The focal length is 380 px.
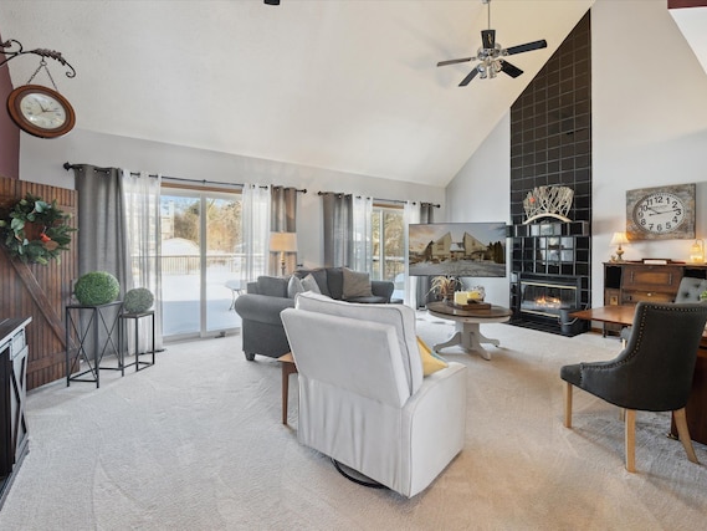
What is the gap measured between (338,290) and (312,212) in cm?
139

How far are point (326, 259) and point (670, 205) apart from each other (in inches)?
186

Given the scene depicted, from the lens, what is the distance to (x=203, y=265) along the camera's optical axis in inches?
201

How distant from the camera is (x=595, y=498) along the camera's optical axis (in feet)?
6.26

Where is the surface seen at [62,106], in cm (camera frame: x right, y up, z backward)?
(-210, 115, -273)

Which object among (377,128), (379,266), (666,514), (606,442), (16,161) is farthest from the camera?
(379,266)

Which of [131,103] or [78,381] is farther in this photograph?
[131,103]

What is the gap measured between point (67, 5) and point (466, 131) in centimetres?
569

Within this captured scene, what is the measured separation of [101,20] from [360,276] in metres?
4.09

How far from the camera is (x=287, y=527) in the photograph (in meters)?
1.69

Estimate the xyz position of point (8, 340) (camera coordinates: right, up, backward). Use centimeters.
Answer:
(-181, -39, -197)

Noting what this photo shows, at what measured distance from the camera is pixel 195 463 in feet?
7.21

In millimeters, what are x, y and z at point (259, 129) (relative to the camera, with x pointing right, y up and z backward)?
(-1267, 1813, -5082)

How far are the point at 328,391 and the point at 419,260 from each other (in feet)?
15.3

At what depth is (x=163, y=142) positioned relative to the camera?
469 cm

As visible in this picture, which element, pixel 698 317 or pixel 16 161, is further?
pixel 16 161

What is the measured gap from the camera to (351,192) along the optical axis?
21.6 feet

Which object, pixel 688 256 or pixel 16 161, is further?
pixel 688 256

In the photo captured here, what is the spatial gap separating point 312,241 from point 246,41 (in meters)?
2.93

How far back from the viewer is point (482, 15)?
472cm

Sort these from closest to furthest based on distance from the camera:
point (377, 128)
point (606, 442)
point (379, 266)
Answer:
1. point (606, 442)
2. point (377, 128)
3. point (379, 266)

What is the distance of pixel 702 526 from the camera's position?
1715 millimetres

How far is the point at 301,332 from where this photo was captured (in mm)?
2048
